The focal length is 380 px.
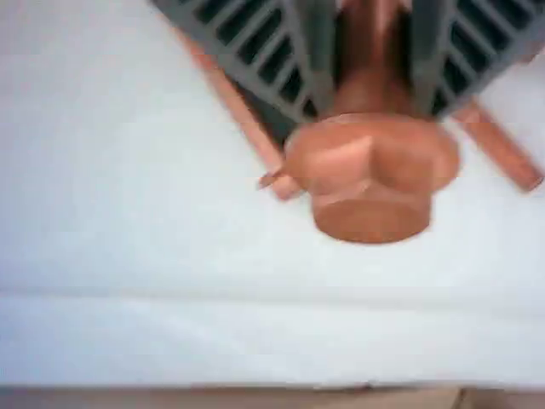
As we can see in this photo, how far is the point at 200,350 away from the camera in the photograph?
240mm

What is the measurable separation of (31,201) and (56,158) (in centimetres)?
3.0

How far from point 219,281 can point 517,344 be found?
22.2 cm

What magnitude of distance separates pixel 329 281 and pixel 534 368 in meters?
0.168

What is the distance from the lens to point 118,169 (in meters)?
0.248

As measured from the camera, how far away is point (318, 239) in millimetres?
267

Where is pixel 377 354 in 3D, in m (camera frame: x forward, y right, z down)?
(0.261, 0.071, 0.101)

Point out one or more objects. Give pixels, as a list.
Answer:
- copper bolt [370, 175]

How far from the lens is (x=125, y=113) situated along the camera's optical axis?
0.254 meters

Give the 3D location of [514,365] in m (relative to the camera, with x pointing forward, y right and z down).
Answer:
(0.278, 0.175, 0.116)

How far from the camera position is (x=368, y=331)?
26.3 cm

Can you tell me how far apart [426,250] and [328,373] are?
11.1 centimetres

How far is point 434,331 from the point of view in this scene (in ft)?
0.889

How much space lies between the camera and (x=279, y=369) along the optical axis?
0.247m

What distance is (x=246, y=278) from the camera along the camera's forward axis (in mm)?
253
